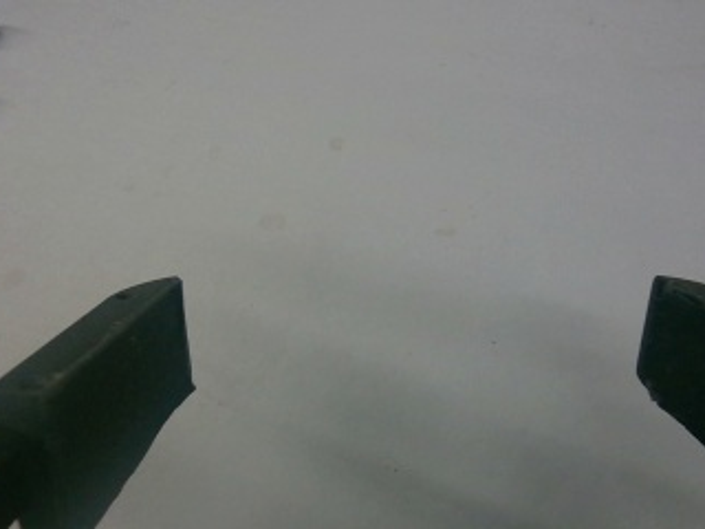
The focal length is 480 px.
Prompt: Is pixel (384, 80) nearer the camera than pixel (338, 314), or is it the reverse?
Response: pixel (338, 314)

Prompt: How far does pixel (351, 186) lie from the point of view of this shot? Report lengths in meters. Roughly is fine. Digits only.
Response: 0.17

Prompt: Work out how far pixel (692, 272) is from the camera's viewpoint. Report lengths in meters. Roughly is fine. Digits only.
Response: 0.14

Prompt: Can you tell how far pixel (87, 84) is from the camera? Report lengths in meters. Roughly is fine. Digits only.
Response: 0.22

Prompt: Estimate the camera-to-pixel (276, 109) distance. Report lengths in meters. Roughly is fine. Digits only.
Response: 0.20

